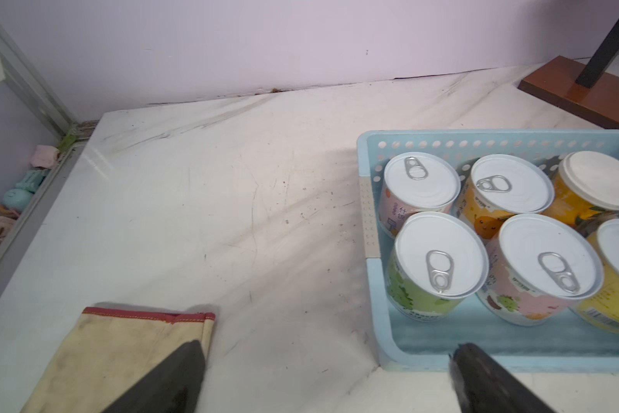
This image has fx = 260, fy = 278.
Seen from the wrist camera, the light blue perforated basket at <563, 344> is offset from the fingertips by 20.6 centimetres right.
Distance from the fingertips to the green can at <436, 268>: 14.2 centimetres.
The axial distance from the jaws to the light blue perforated basket at <563, 344> is 9.3 centimetres.
